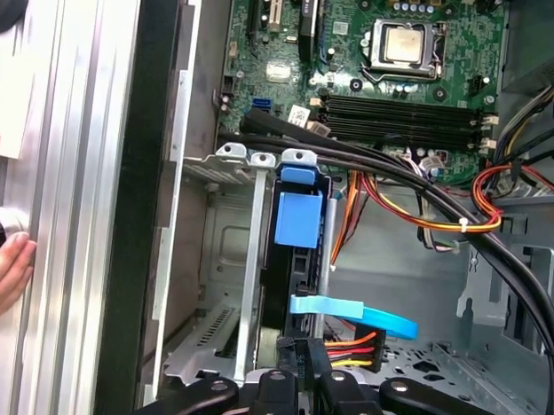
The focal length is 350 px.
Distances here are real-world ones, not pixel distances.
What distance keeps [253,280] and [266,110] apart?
0.186m

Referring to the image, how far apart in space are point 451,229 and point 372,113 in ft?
0.424

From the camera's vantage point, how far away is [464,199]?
29.8cm

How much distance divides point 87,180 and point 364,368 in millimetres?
303

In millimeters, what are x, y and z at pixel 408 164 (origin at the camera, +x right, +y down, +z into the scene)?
(104, -34, 276)

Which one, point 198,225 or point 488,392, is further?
point 198,225

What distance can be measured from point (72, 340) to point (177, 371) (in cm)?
22.1

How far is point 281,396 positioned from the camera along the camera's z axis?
0.315ft

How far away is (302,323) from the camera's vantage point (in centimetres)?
17.8

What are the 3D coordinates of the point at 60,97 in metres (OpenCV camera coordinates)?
(-0.213, -0.109, 0.346)

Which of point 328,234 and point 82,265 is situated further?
point 82,265

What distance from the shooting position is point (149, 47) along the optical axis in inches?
6.41

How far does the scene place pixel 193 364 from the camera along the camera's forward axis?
191mm

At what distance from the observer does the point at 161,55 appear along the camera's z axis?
6.40 inches

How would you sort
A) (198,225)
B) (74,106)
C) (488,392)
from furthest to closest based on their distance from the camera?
(74,106) > (198,225) > (488,392)

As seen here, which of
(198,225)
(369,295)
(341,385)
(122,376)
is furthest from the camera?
(369,295)

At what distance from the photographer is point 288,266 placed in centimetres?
17.6

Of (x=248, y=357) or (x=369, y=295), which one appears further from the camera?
(x=369, y=295)

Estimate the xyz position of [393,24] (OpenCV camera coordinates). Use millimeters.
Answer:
(104, -164, 313)

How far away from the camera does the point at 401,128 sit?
0.304 m

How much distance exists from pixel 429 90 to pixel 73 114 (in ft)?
1.109

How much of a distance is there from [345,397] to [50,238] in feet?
1.128

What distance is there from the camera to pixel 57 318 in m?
0.337
